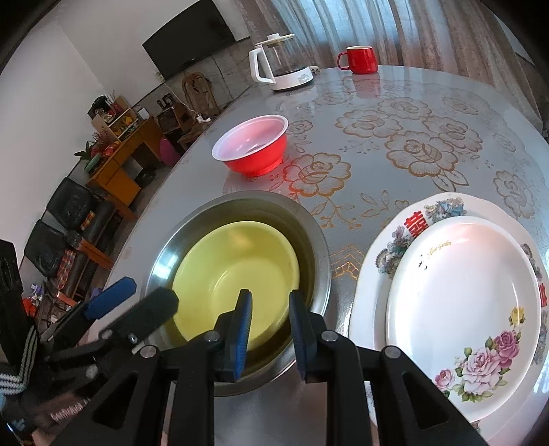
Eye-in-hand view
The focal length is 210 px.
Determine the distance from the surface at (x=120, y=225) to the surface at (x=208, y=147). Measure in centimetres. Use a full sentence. In the real scene, the surface at (x=120, y=225) and the surface at (x=208, y=147) are separated by 265.3 centimetres, point to point.
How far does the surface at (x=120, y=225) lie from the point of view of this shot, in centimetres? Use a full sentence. The z-distance from the camera to the surface at (x=120, y=225) is 232.5 centimetres.
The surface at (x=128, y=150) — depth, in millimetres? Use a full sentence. The surface at (x=128, y=150) sits 2097 millimetres from the camera.
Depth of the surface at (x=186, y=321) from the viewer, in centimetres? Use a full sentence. The surface at (x=186, y=321) appears at a camera distance of 16.5 centimetres.
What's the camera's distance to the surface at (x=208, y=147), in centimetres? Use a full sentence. The surface at (x=208, y=147) appears at a camera distance of 43.3 centimetres.
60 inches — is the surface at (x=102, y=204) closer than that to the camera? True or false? False.
